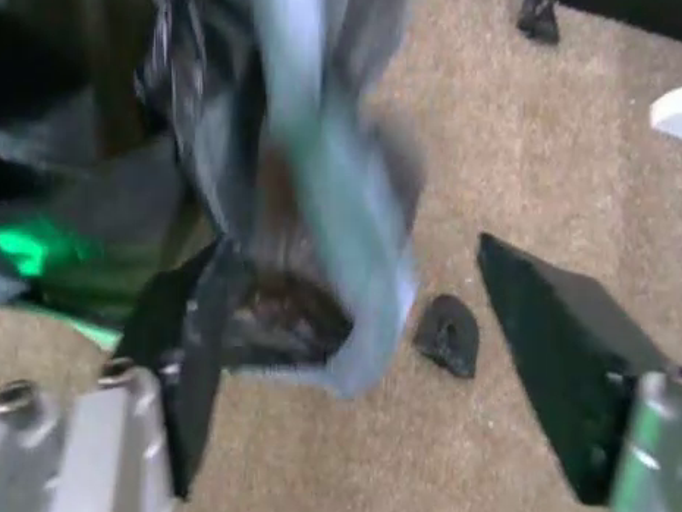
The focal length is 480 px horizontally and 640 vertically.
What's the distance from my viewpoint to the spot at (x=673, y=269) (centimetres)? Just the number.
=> 52.9
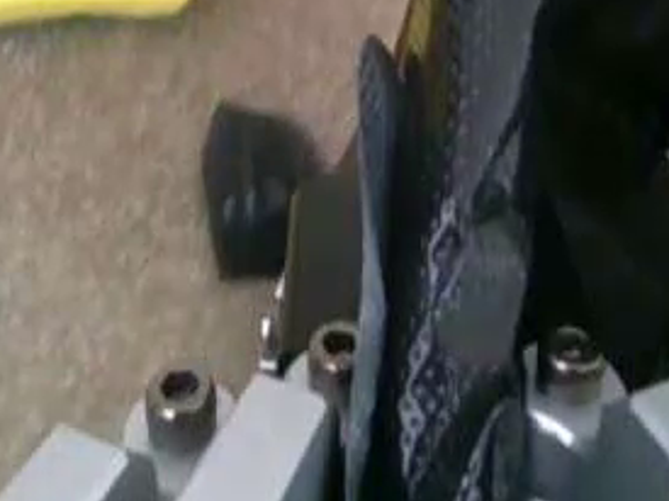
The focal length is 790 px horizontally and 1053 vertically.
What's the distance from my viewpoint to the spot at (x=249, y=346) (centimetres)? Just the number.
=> 35.9
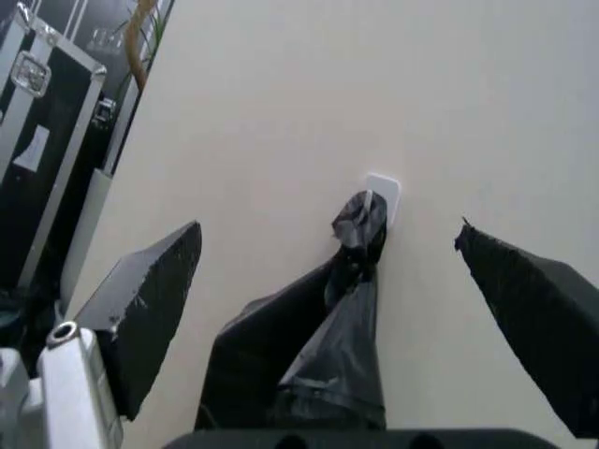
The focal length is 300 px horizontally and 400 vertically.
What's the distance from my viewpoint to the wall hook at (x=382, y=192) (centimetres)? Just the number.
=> 39.4
